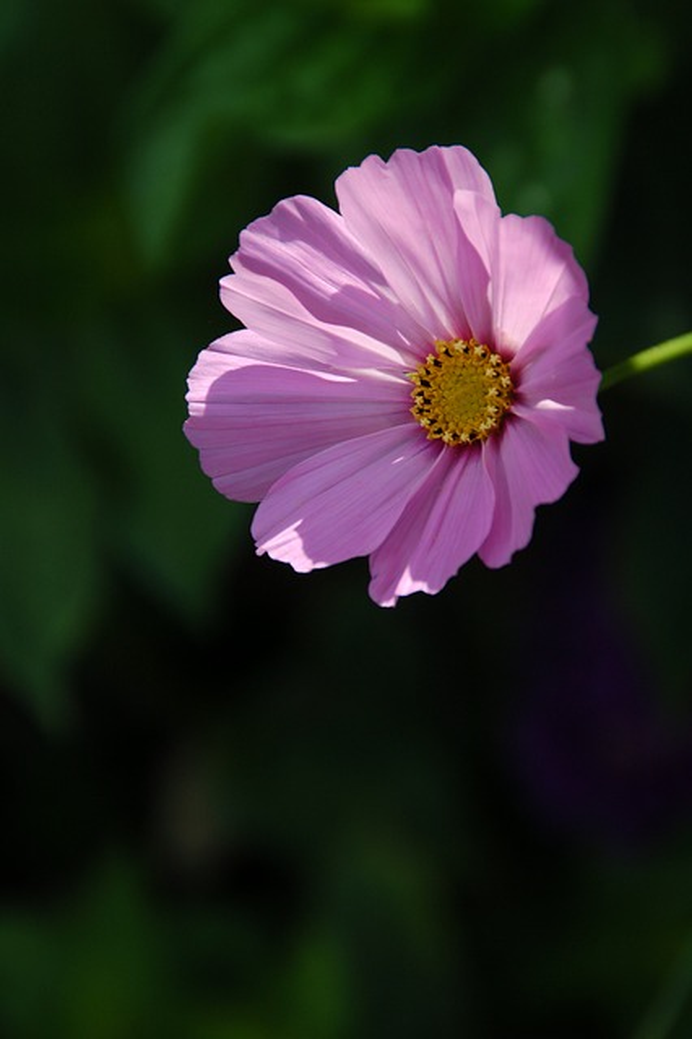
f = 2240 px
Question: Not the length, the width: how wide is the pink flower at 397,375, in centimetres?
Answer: I'd say 5.8 centimetres.

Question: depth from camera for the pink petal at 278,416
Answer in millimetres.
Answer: I'd estimate 307 millimetres.

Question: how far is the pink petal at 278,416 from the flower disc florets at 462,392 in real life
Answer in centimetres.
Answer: That's roughly 2.5 centimetres.

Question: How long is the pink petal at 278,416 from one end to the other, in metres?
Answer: That's around 0.031 metres.

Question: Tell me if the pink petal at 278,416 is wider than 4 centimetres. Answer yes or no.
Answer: no

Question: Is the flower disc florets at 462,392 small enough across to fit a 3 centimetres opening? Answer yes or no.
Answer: yes

